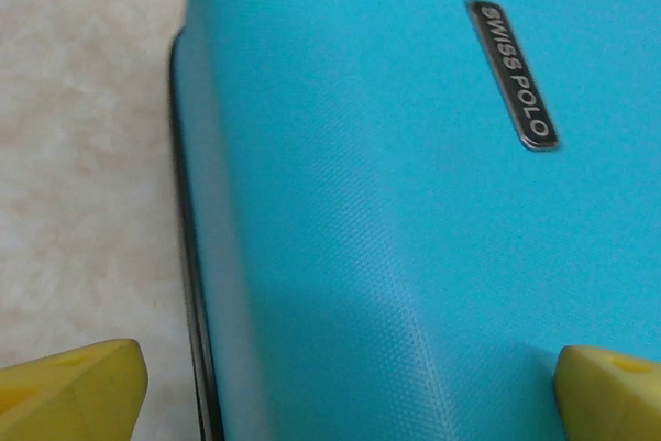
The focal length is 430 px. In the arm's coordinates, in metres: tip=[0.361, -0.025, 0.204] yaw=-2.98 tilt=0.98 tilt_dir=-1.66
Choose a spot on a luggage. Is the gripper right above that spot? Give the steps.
Luggage: pixel (418, 269)
Spot straight below the gripper: (348, 364)
Offset right in the picture ≈ 0.014 m
Offset up in the picture ≈ 0.021 m
Picture right, in the arm's axes = (cos(yaw), sin(yaw)) = (cos(-2.98), sin(-2.98)) = (-0.987, -0.161)
Picture up, in the arm's axes = (-sin(yaw), cos(yaw)) = (0.161, -0.987)
Move = offset right × picture right + offset up × picture up = 0.014 × (-0.987, -0.161) + 0.021 × (0.161, -0.987) = (-0.010, -0.023) m
Goal = tip + move = (0.361, -0.025) + (-0.010, -0.023) = (0.351, -0.048) m
Length of the move = √((-0.010)² + (-0.023)²) = 0.025 m
Lined up (within 0.02 m)? 0.025 ≥ 0.02, so no
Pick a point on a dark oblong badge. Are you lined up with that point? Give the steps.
Dark oblong badge: pixel (511, 74)
Spot straight below the gripper: (348, 364)
Offset right in the picture ≈ 0.051 m
Offset up in the picture ≈ 0.091 m
Picture right, in the arm's axes = (cos(yaw), sin(yaw)) = (cos(-2.98), sin(-2.98)) = (-0.987, -0.161)
Picture up, in the arm's axes = (-sin(yaw), cos(yaw)) = (0.161, -0.987)
Move = offset right × picture right + offset up × picture up = 0.051 × (-0.987, -0.161) + 0.091 × (0.161, -0.987) = (-0.036, -0.098) m
Goal = tip + move = (0.361, -0.025) + (-0.036, -0.098) = (0.325, -0.123) m
Length of the move = √((-0.036)² + (-0.098)²) = 0.104 m
Lined up (within 0.02 m)? 0.104 ≥ 0.02, so no
